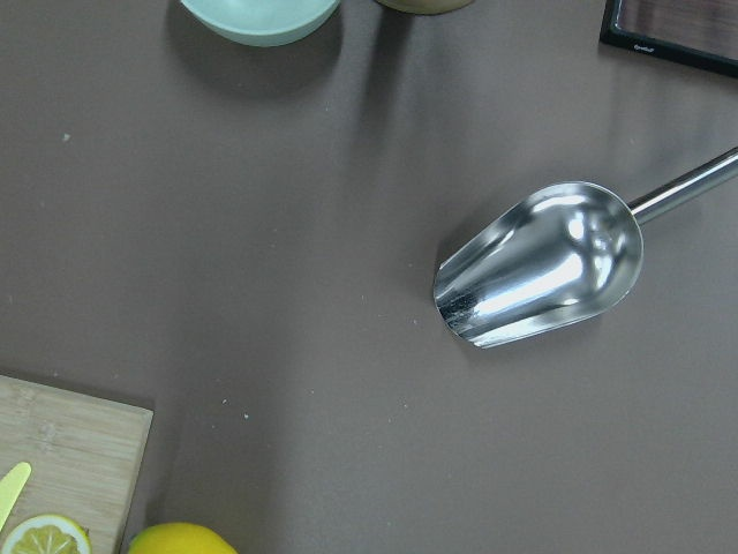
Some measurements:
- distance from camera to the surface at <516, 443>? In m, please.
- 0.405 metres
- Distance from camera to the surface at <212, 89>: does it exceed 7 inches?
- yep
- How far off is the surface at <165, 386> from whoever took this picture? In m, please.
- 0.392 metres
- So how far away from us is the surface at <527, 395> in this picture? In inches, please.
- 16.1 inches
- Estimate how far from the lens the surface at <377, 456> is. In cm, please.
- 39.8 centimetres
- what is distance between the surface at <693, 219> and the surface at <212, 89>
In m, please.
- 0.391 metres
